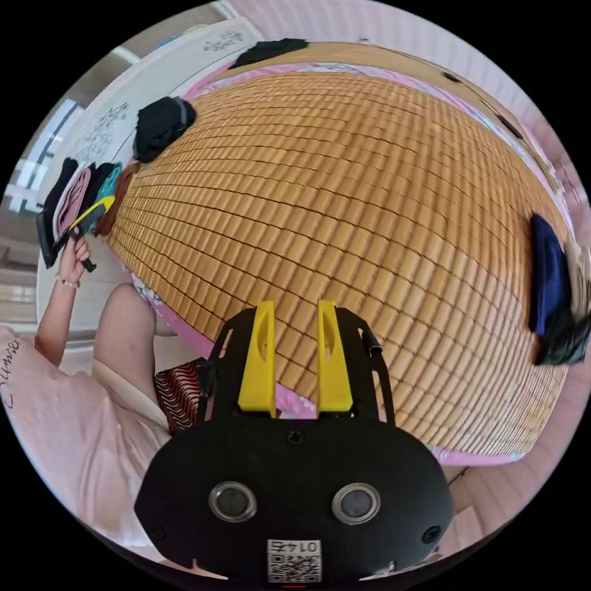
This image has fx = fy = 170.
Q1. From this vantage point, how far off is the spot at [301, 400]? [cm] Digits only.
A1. 22.9

